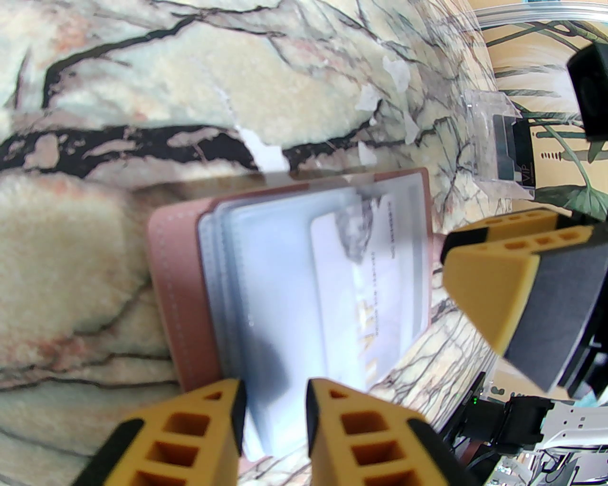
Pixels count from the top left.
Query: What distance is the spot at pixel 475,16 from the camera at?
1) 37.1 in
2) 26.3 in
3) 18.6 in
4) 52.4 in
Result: 3)
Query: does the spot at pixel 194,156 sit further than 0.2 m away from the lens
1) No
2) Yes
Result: 1)
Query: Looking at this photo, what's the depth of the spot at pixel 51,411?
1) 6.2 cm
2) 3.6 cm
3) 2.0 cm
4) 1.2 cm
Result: 1)
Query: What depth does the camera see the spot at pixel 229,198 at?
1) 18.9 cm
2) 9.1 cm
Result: 2)
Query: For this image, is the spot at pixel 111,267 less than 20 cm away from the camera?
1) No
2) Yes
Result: 2)
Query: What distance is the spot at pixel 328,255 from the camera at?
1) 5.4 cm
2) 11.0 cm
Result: 2)
